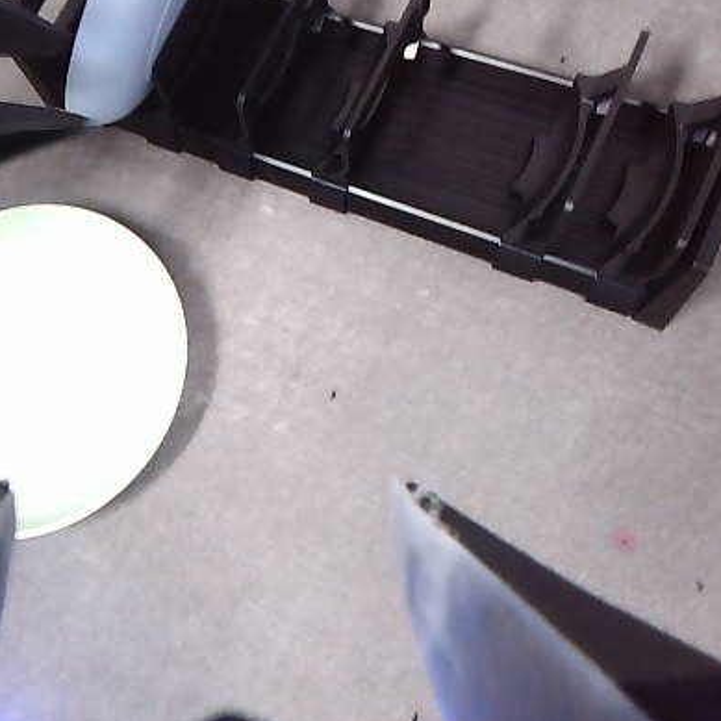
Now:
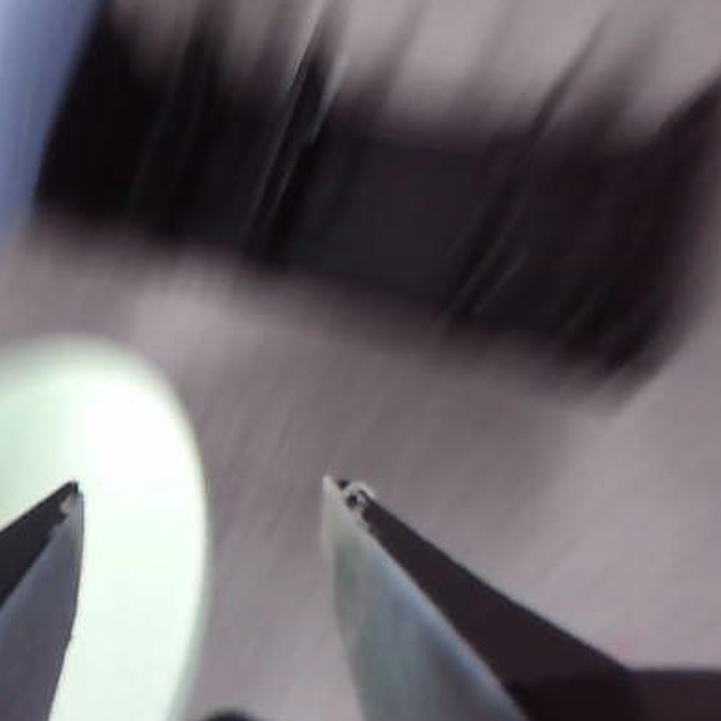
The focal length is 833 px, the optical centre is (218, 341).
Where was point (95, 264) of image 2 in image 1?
[174, 170]
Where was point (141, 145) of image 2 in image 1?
[235, 66]
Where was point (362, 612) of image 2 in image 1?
on the gripper
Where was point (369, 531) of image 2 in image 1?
on the gripper
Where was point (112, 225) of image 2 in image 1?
[199, 133]
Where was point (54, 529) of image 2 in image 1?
on the gripper
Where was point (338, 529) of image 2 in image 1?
on the gripper
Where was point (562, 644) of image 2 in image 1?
on the gripper
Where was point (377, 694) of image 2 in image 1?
on the gripper
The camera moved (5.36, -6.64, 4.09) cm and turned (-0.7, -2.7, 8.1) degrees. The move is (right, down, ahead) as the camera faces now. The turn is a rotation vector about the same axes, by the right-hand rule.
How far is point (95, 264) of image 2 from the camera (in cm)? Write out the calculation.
Match in image 1: (174, 170)
Lens distortion: small
Without the rotation = (174, 170) rotated by (0.7, 2.7, -8.1) degrees = (189, 165)
Shift in y = 165 - 264 = -99 px
Pixels from centre = 165 - 341 = -176 px
Depth = (focal length × move down - pixels from centre × move ahead) / shift = (833 × (-6.64) - (-176) × 4.09) / (-99) = (-5531.12 - (-719.84)) / (-99) = -4811.28 / (-99) = 48.6 cm
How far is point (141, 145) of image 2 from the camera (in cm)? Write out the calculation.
Match in image 1: (235, 66)
Lens distortion: small
Without the rotation = (235, 66) rotated by (0.7, 2.7, -8.1) degrees = (234, 52)
Shift in x = 234 - 141 = 93 px
Pixels from centre = 234 - 218 = 16 px
Depth = (focal length × move right - pixels from centre × move ahead) / shift = (833 × 5.36 - 16 × 4.09) / 93 = (4464.88 - 65.44) / 93 = 4399.44 / 93 = 47.3 cm
